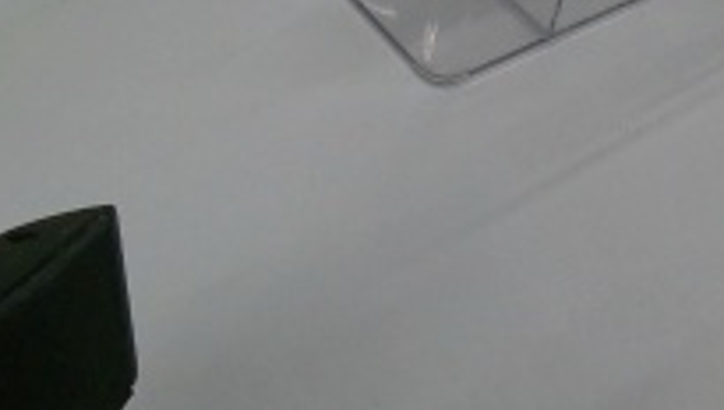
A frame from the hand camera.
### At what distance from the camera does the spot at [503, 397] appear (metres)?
0.165m

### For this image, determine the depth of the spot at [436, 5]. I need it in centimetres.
20.0cm

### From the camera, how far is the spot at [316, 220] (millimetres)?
191mm

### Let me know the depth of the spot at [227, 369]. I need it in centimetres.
16.8cm

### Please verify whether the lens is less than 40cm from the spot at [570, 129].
Yes

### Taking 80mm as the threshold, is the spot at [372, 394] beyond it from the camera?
Yes

